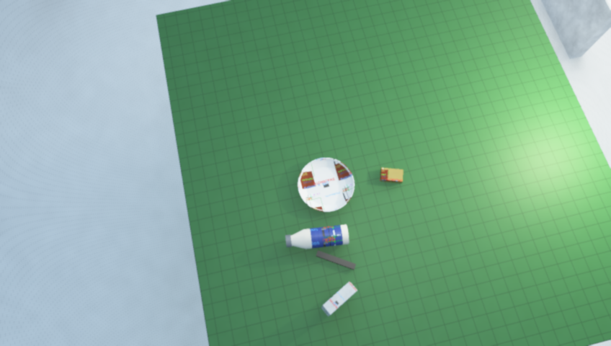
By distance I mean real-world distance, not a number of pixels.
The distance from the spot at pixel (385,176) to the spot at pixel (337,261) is 9.8 inches.
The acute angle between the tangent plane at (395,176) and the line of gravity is 90°.
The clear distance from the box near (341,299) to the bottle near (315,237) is 3.8 inches.
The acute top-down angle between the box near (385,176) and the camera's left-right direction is 6°.
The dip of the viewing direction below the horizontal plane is 71°.
